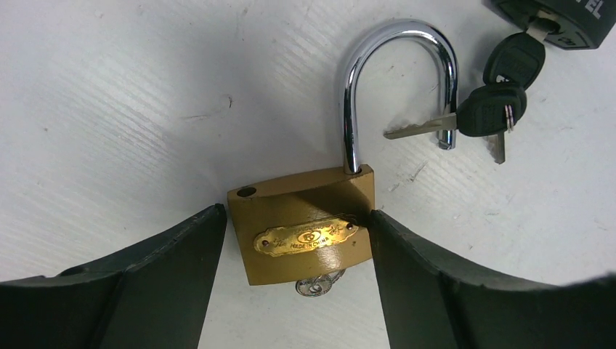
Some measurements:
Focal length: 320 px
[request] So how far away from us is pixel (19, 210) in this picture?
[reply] around 138 millimetres
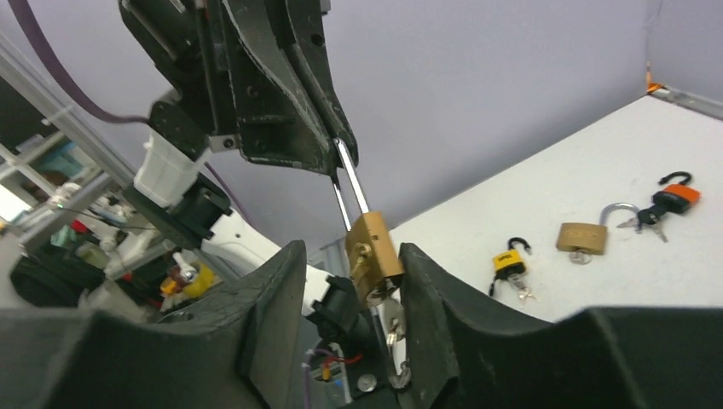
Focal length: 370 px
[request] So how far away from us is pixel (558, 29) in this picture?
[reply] around 715 millimetres
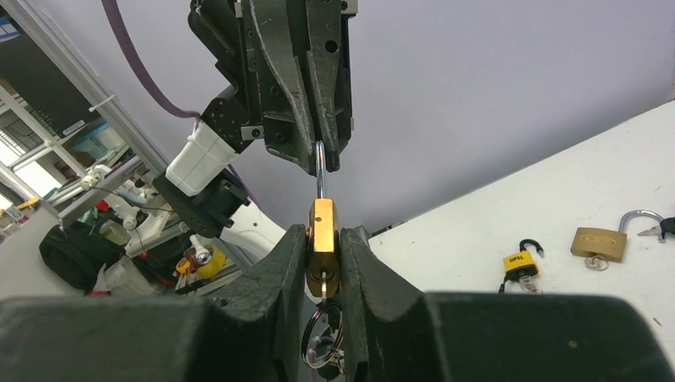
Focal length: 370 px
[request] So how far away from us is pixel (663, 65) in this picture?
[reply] around 766 millimetres
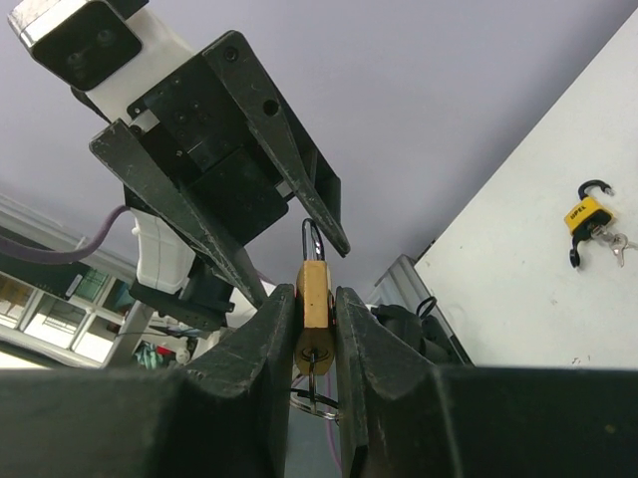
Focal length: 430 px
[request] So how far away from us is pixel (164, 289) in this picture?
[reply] around 541 millimetres
